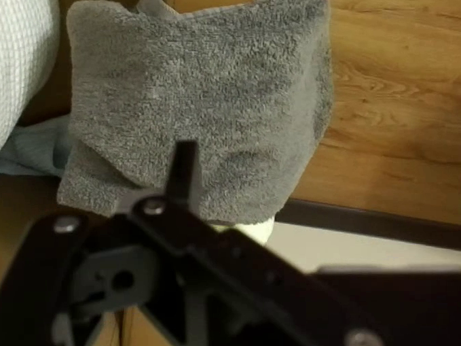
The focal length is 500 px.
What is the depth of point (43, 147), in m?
0.62
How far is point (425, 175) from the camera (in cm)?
119.7
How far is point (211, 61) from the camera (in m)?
0.36
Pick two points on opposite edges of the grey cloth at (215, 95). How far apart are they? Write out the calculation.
True span: about 22.8 cm
Endpoints: (73, 88), (332, 101)
Apparent span = sqrt((332 - 73)^2 + (101 - 88)^2) = 259 px
